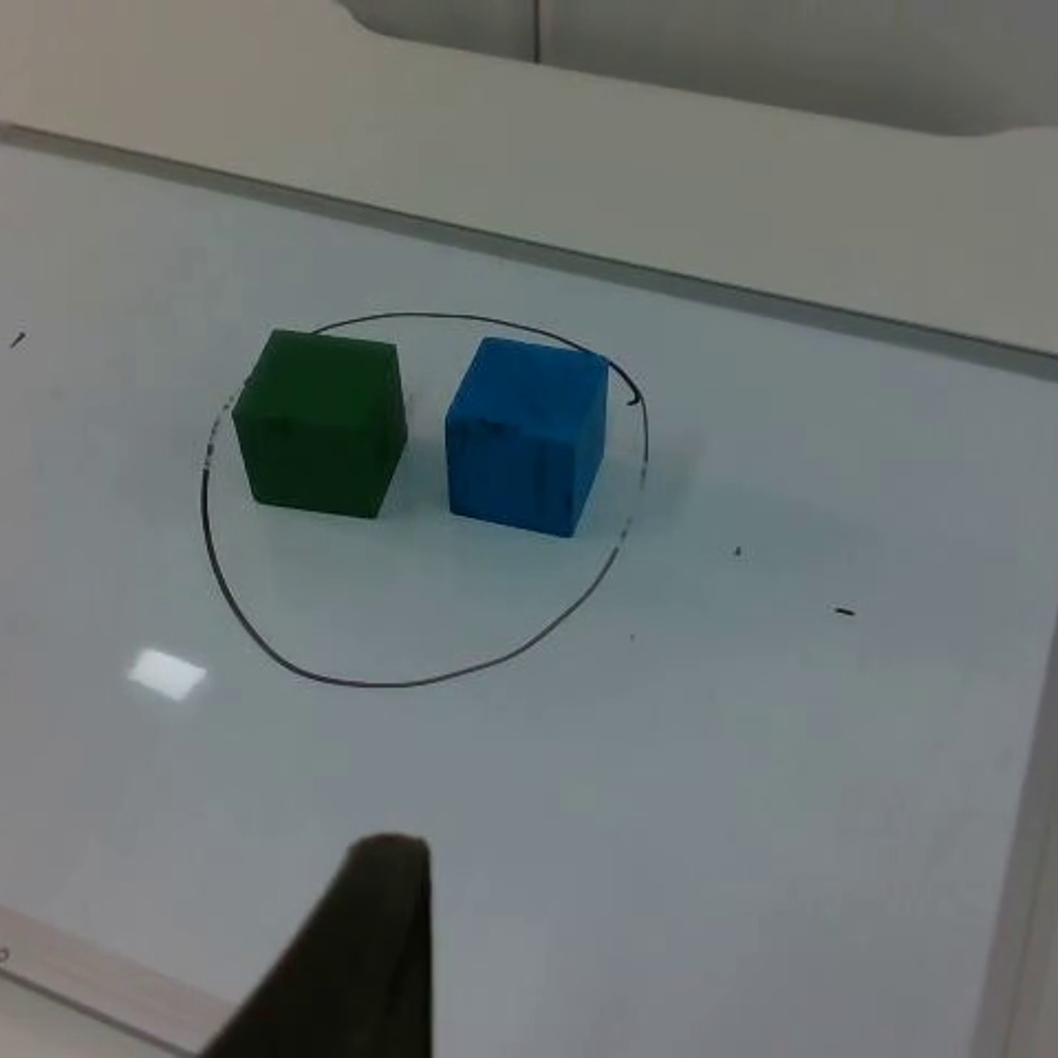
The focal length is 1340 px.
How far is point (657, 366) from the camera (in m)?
0.58
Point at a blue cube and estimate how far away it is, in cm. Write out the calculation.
Location: (532, 433)
Opposite edges: (507, 525), (543, 345)
Size in pixels = √((543 − 507)² + (525 − 345)²) = 184 px
True size ≈ 6.9 cm
Distance from the camera = focal length × true size ÷ size in pixels = 1340 × 6.9 ÷ 184 = 50.2 cm
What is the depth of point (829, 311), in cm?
59.3
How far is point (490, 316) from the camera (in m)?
0.60
